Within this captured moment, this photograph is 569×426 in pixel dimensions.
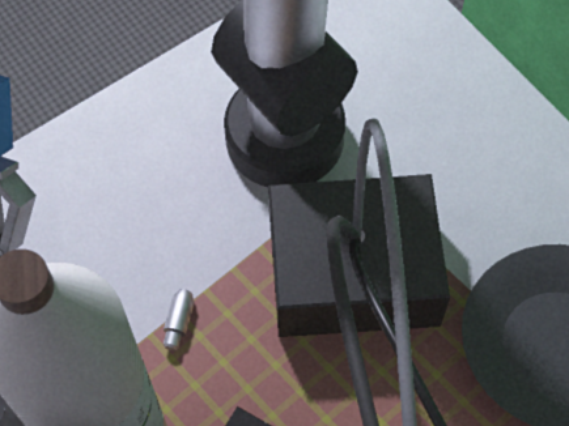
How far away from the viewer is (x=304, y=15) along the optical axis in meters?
0.75

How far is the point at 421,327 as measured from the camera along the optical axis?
850 mm

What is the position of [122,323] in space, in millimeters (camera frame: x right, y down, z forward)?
(-92, 63, 603)

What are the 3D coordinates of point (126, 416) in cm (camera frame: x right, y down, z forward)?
(-9.8, 12.7, 66.0)

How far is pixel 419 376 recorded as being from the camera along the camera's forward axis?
0.70 metres

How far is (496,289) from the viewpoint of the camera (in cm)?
85.3

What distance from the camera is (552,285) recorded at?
2.830 feet

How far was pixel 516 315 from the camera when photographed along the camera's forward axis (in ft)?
2.80

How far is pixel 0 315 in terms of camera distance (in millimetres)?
559

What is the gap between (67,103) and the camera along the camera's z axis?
2043 mm
